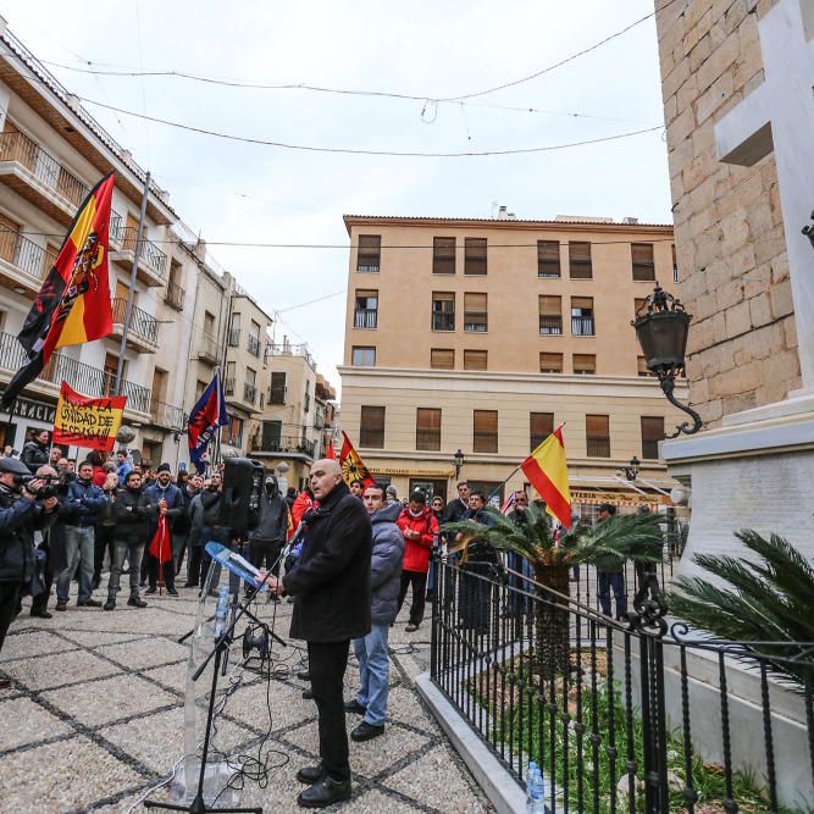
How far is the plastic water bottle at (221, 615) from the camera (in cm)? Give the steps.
Opposite edges: (225, 583), (218, 638)
Physical span ≈ 30.6 cm
Span in pixels = √((225 − 218)² + (638 − 583)²) = 55 px
Focal length ≈ 550 px
Distance from the camera = focal length × physical span / span in pixels = 550 × 30.6 / 55 = 306.0 cm
